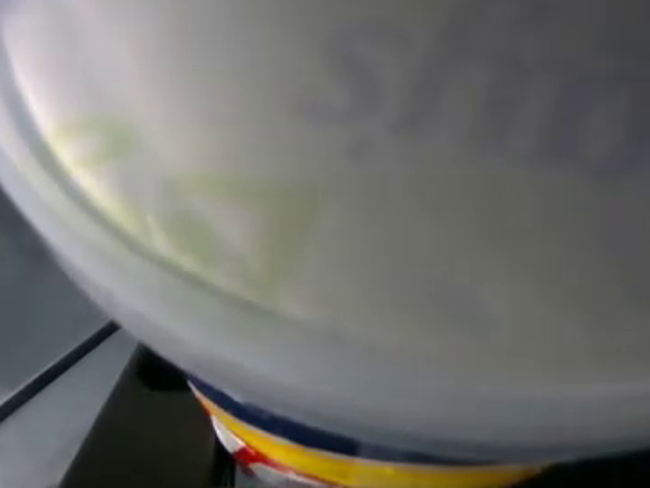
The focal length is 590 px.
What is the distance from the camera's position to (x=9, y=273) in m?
0.27

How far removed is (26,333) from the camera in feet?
0.85

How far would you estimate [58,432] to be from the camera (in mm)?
239

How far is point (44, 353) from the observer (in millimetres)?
255

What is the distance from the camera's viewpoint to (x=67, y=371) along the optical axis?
251 mm
